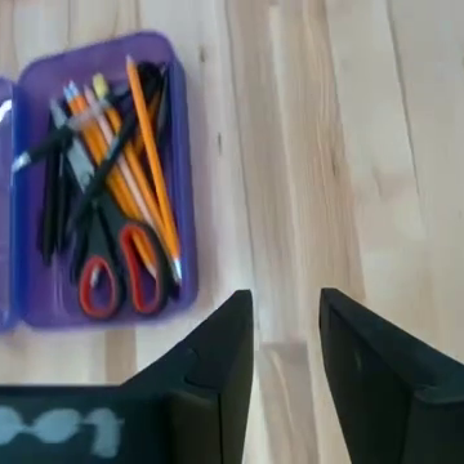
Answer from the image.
(1) Which way should the camera pan to push the scissors further from the centre of the view, left or right?
Solution: right
(2) Would cropping away the right half of the photo leave the scissors in it?
Solution: yes
